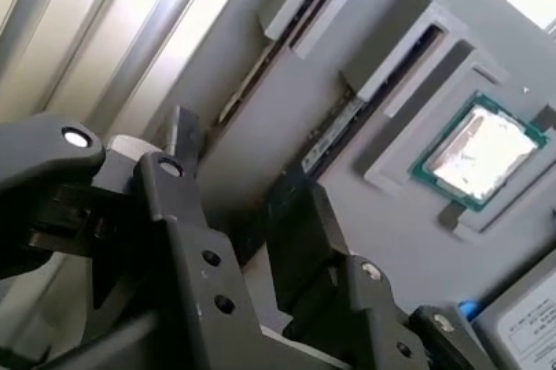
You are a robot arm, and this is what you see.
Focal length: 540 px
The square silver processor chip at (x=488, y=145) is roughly 3.3 centimetres across.
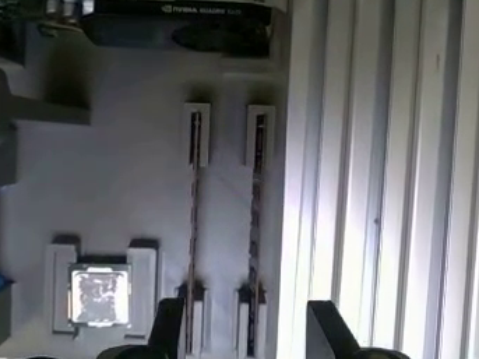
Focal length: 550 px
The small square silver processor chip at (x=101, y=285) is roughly 3.4 centimetres across.
